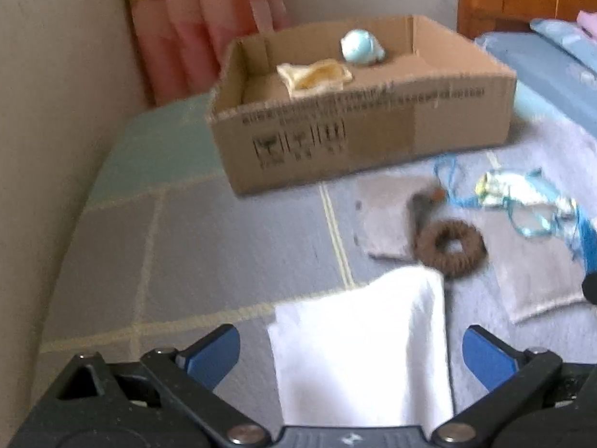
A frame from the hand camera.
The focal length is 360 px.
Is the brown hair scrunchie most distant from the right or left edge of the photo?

Left

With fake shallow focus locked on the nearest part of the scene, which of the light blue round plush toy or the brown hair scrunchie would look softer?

The light blue round plush toy

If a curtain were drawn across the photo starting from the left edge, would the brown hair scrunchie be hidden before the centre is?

No

